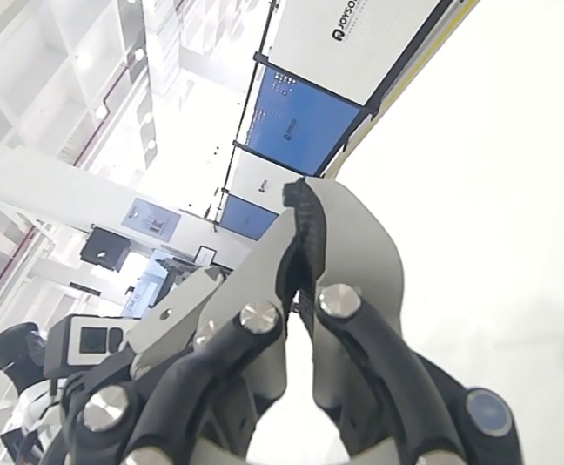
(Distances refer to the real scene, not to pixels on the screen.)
I'd like to know the distance between the spot at (23,64) and the spot at (108,101).
Answer:
1.77 m
Work out how far the spot at (23,64) is from the camera's viewpoint.
Answer:
6.56 m
Which has the larger distance to the camera, the spot at (271,124) or the spot at (25,296)?
Answer:
the spot at (25,296)
Based on this photo, what's the distance between the spot at (237,220) and the spot at (191,70)?
Answer:
4.39 m
In this photo, does the spot at (237,220) lie less than 10 m from the point the shot was taken from?
Answer:
yes
How far off is the spot at (191,70) from whoever took this picture?
Answer:
8.39 m
Calculate the distance from the spot at (271,124) to the spot at (25,296).
Answer:
6.94 m
The spot at (108,101) and the spot at (251,149): which one is nearer to the camera?
Answer:
the spot at (251,149)
